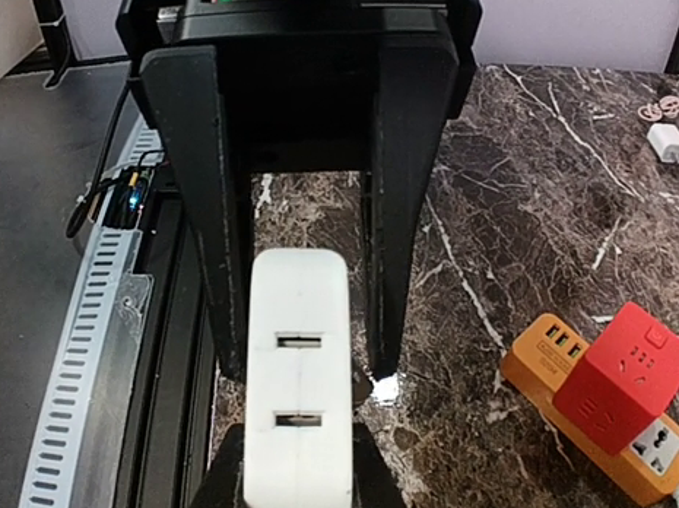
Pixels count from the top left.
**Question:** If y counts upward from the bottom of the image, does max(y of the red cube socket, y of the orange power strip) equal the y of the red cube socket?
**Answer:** yes

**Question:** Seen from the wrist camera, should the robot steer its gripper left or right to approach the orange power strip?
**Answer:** right

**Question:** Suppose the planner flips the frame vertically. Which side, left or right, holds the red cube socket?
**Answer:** right

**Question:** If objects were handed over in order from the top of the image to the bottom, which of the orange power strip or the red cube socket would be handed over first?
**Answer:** the red cube socket

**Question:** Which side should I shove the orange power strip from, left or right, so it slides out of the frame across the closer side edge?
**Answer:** left

